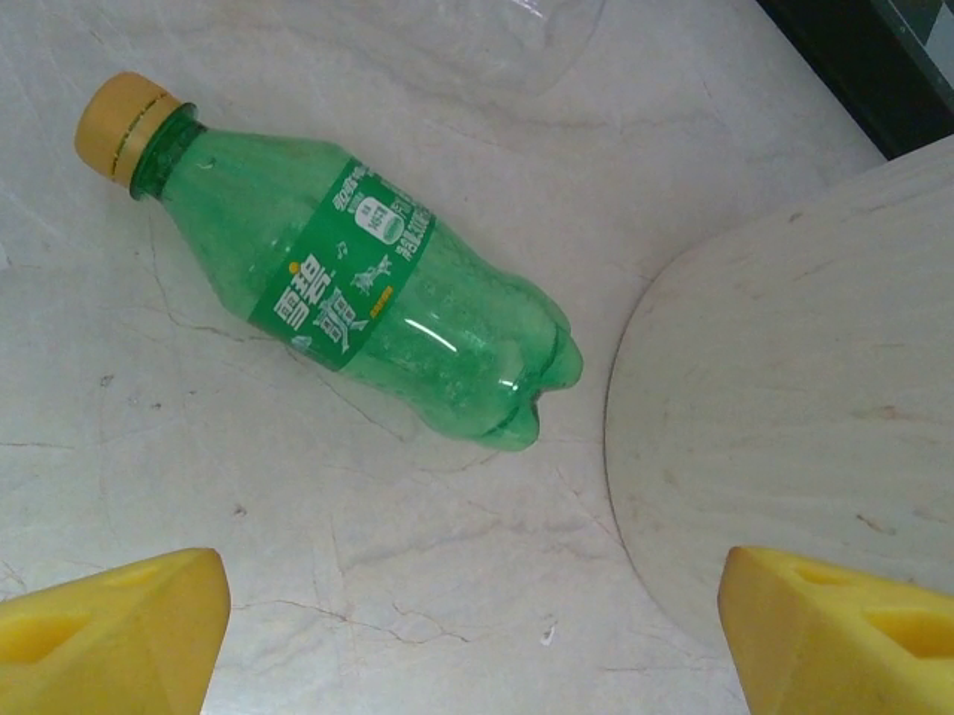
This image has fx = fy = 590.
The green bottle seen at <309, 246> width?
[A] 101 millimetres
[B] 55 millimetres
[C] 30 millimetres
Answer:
B
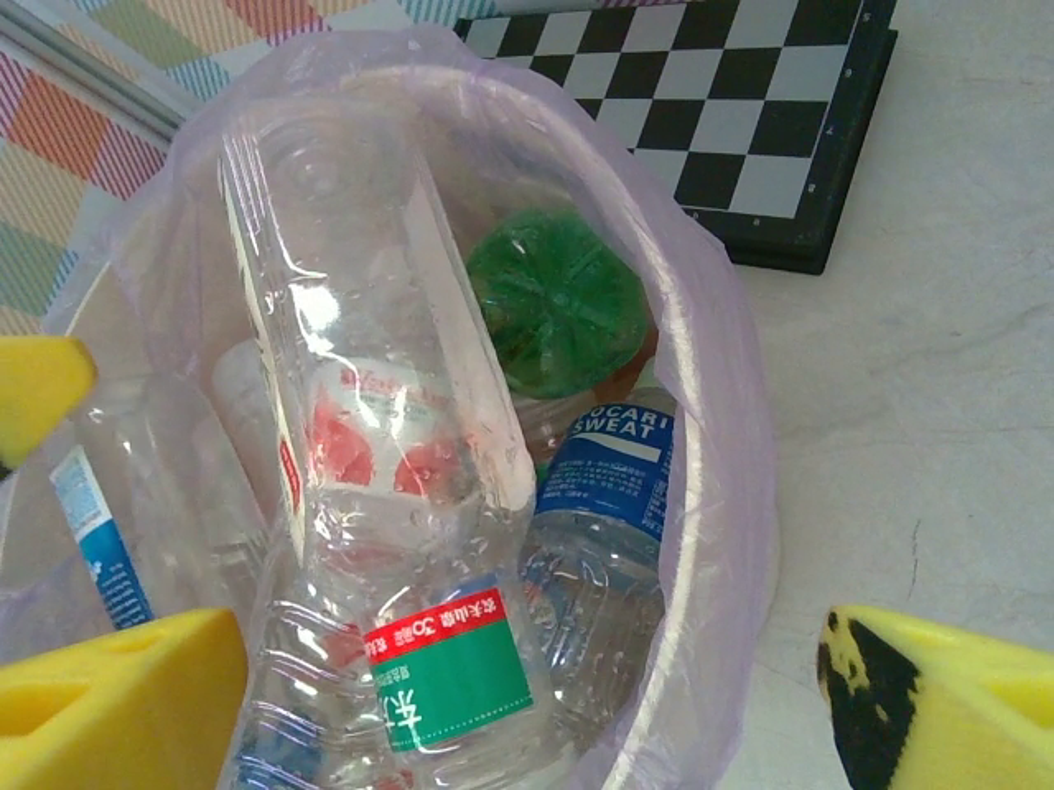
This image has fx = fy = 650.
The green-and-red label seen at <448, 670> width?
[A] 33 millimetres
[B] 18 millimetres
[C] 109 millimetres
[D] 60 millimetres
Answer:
A
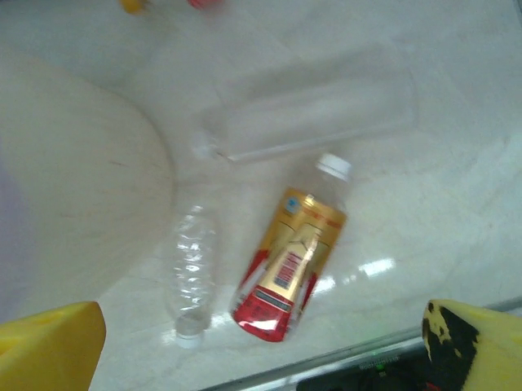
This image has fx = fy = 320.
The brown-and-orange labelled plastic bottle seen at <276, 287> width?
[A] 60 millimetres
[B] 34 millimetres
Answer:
A
